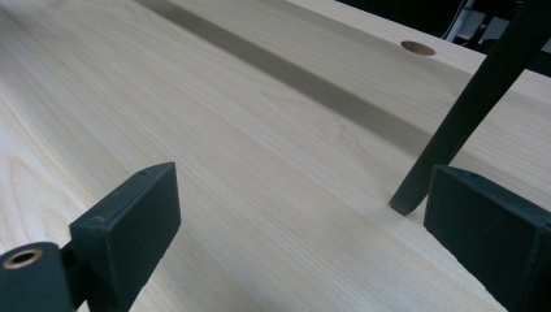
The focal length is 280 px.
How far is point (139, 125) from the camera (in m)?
0.21
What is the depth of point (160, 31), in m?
0.34
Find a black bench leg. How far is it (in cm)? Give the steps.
Location: (468, 111)
Edges: (459, 96), (487, 114)
Apparent size = sqrt((487 - 459)^2 + (114 - 96)^2) = 33 px
Real size ≈ 1.3 cm
Depth = focal length * real size / apparent size = 280 * 1.3 / 33 = 11.0 cm
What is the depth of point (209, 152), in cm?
20.2
